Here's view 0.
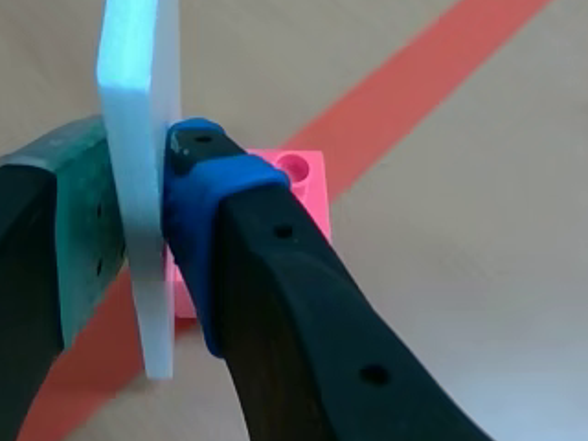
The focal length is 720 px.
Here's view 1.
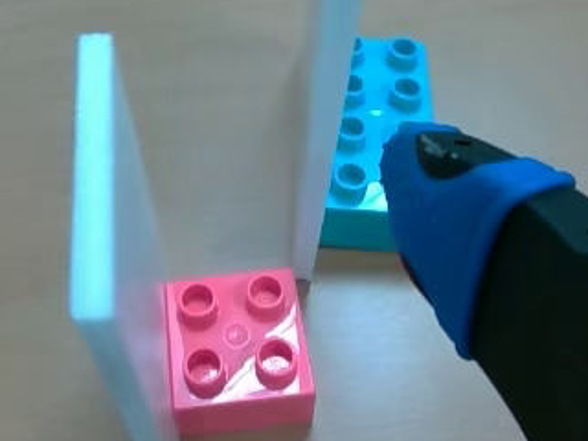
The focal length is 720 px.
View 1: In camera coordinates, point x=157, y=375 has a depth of 0.134 m.
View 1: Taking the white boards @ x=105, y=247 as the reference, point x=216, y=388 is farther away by 0.066 m.
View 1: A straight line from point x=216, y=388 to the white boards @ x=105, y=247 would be 0.075 m long.
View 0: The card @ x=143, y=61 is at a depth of 0.077 m.
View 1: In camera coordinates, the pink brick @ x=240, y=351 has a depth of 0.169 m.
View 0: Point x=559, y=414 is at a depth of 0.173 m.
